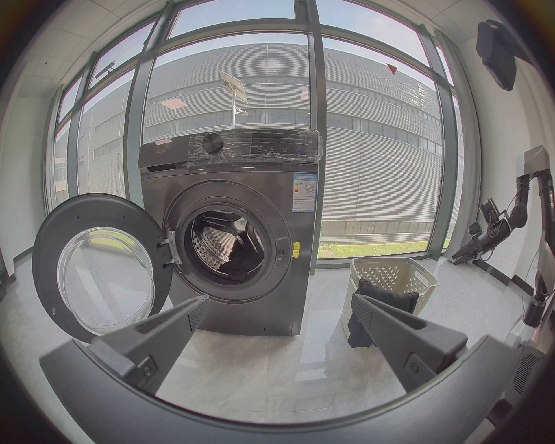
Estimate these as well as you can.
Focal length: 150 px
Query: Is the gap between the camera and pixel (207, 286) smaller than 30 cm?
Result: no
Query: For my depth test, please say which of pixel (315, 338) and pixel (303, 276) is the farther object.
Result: pixel (315, 338)
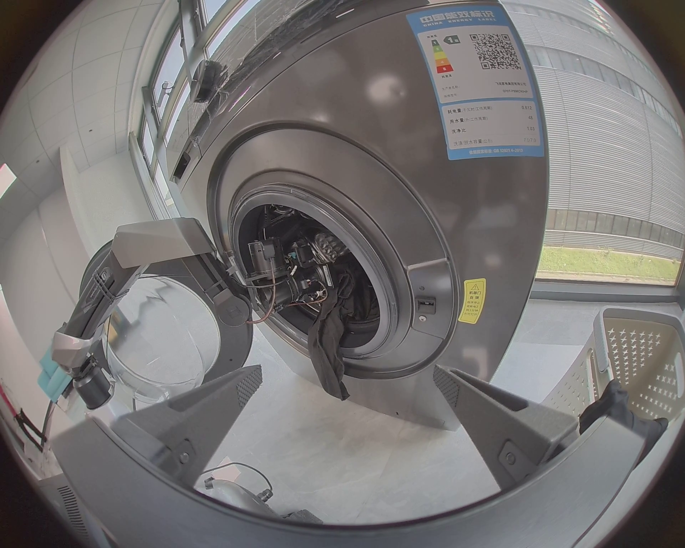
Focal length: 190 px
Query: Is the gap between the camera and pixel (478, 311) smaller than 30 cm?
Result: yes
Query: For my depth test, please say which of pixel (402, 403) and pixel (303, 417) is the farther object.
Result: pixel (303, 417)
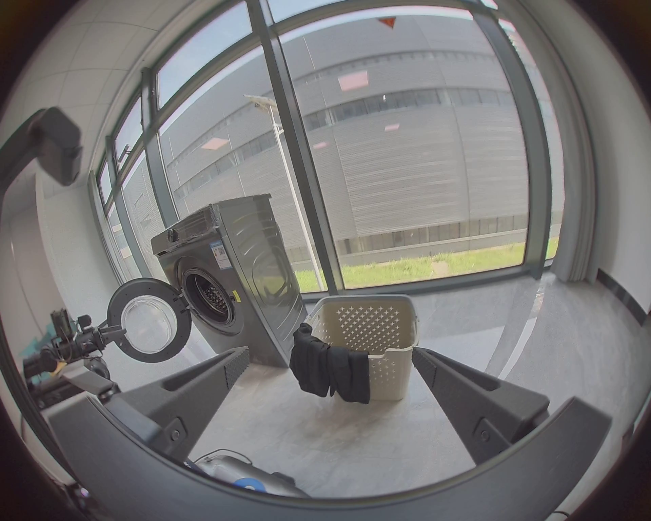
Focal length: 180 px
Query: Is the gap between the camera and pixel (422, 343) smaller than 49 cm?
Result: no
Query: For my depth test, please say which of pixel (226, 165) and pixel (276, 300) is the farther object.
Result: pixel (226, 165)
